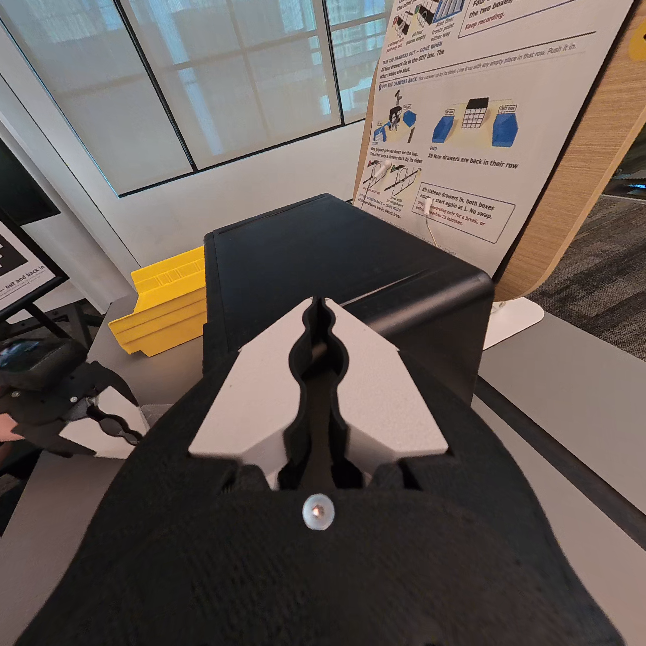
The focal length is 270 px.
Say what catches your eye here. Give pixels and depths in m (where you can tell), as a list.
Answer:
- grey table [559,402]: 0.295 m
- yellow bin [164,304]: 0.468 m
- large window [175,87]
- wooden panel [576,175]: 0.190 m
- printed instruction board [472,140]: 0.255 m
- black cabinet [332,251]: 0.206 m

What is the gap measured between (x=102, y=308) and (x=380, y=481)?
3104 millimetres

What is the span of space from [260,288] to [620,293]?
184.6cm

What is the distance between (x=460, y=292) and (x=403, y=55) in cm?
34.7

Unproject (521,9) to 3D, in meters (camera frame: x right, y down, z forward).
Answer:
(0.151, -0.239, 0.206)

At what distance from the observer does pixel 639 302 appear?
1.23 meters

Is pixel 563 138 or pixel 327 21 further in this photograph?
pixel 327 21

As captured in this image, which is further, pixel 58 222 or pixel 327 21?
pixel 327 21

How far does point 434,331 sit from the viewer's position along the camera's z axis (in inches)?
5.95

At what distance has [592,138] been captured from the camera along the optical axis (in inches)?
7.09

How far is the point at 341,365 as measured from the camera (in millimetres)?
101

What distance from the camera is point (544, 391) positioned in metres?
0.31

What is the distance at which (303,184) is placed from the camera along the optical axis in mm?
2883

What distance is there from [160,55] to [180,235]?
1339 millimetres

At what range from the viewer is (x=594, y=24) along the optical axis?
6.76 inches

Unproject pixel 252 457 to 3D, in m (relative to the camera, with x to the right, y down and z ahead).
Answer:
(-0.017, 0.032, 0.064)

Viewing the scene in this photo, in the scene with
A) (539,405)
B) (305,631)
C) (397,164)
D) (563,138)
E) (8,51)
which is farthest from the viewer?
(8,51)

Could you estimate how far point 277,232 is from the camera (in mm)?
262
